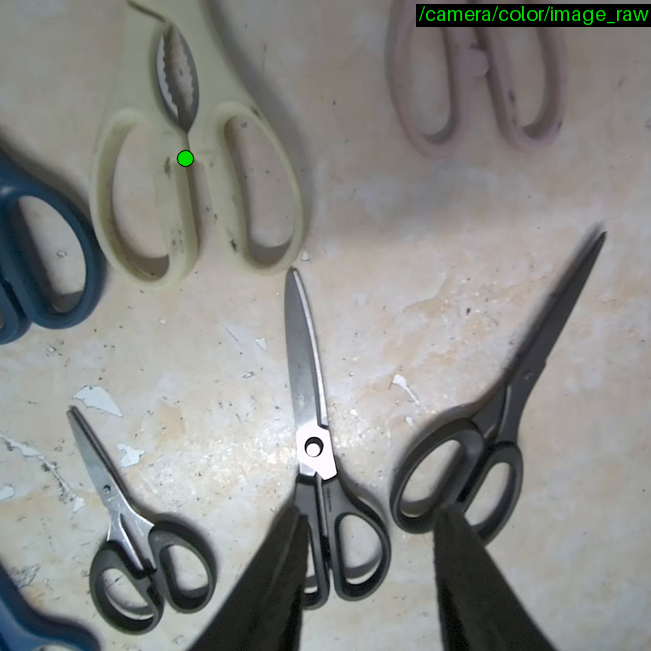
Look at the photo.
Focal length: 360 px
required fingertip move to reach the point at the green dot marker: left 71 millimeters, up 76 millimeters, forward 96 millimeters
